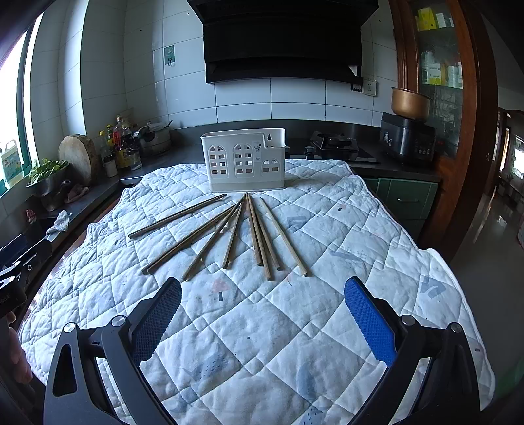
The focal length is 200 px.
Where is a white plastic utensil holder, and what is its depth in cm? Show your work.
Pixel: (244, 160)
Edge pixels: (205, 163), (285, 158)
Apparent size = √((285 − 205)² + (163 − 158)²) = 80 px
Real size ≈ 18.8 cm
Depth = focal length × real size / apparent size = 200 × 18.8 / 80 = 47.0 cm
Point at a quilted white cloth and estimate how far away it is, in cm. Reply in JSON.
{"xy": [262, 327], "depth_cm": 20.5}
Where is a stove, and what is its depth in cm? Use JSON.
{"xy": [337, 144], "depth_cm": 88.1}
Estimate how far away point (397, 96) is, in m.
0.668
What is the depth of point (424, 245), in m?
0.864
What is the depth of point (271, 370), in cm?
16.0
